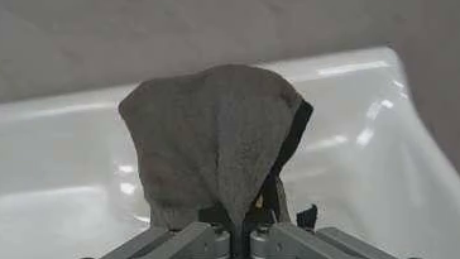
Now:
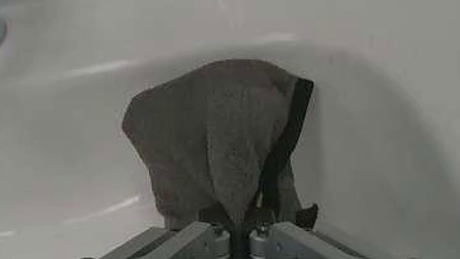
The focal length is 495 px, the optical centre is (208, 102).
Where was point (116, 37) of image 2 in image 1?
[0, 258]
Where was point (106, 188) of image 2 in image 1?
out of view
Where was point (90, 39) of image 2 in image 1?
out of view
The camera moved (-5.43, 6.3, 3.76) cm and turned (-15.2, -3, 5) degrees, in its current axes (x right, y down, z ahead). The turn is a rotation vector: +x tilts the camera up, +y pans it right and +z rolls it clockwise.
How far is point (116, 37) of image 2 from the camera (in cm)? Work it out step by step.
In image 1: (0, 258)
Lens distortion: small
Without the rotation = (0, 258) rotated by (15.2, 3, -5) degrees = (47, 135)
Shift in y = 135 - 37 = 98 px
Pixels from centre = 135 - 102 = 33 px
Depth = (focal length · move down - pixels from centre · move ahead) / shift = (495 · 6.3 - 33 · 3.76) / 98 = (3118.5 - 124.08) / 98 = 2994.42 / 98 = 30.6 cm
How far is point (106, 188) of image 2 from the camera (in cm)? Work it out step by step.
In image 1: out of view, so can't triangulate
Estimated depth ≈ 33.3 cm
